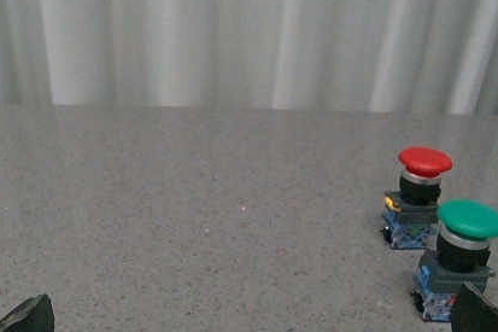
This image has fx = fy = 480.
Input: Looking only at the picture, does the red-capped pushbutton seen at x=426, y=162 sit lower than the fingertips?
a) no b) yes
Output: a) no
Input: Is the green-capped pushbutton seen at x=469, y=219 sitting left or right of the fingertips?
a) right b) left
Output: a) right
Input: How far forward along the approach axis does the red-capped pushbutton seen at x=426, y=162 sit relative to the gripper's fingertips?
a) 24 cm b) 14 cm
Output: a) 24 cm
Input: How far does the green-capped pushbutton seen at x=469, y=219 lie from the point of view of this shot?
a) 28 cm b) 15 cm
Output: a) 28 cm
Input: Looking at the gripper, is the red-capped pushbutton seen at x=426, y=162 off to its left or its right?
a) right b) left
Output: a) right
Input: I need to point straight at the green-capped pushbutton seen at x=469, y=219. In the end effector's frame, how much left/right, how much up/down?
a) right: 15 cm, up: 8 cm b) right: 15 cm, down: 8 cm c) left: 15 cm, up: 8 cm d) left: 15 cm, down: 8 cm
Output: b) right: 15 cm, down: 8 cm
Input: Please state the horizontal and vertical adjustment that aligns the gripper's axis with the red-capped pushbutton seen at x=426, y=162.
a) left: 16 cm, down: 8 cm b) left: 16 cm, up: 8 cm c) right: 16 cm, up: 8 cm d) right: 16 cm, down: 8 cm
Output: d) right: 16 cm, down: 8 cm
